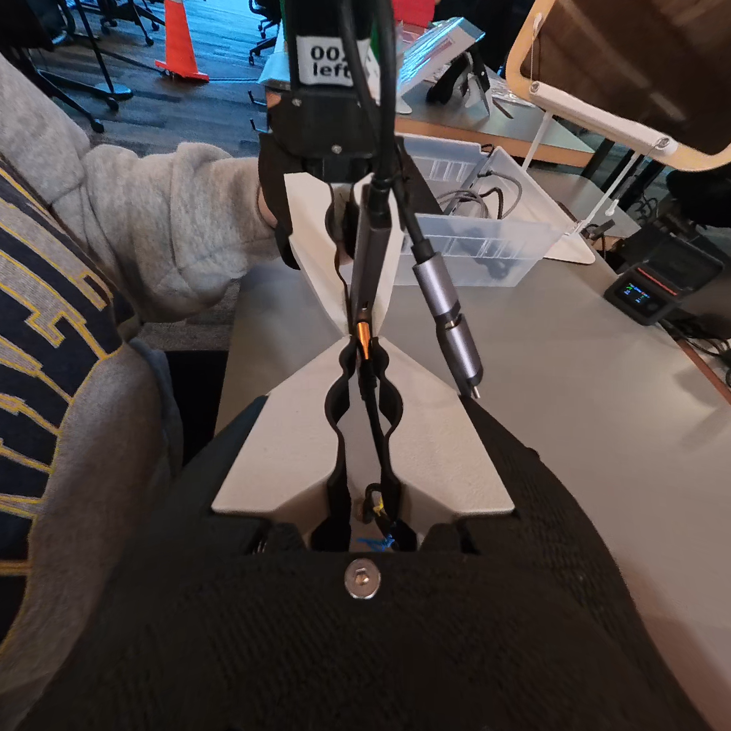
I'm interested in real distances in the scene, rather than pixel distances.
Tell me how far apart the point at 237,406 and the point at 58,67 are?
3.743 meters

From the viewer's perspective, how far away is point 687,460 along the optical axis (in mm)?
313

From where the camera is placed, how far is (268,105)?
599 millimetres

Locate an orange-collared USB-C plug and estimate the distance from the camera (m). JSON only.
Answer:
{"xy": [364, 336], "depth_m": 0.146}

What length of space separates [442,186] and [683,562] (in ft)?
1.739

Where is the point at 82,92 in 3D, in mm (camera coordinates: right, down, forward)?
(-2007, -1934, 2171)

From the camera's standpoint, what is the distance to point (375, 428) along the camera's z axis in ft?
0.534

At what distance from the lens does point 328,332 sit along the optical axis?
329mm

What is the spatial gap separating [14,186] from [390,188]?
0.256 meters

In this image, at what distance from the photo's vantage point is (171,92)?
2.442 meters

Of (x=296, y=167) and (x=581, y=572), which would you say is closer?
(x=581, y=572)

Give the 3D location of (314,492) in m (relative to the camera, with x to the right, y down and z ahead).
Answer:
(-0.011, 0.028, 0.068)

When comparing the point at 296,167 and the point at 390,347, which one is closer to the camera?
the point at 390,347

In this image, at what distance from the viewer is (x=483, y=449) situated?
0.256 feet

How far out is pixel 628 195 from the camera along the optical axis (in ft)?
6.421

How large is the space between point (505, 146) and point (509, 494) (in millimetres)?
861

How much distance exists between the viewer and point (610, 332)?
415mm

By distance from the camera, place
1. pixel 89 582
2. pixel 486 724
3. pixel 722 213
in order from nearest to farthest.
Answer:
1. pixel 486 724
2. pixel 89 582
3. pixel 722 213
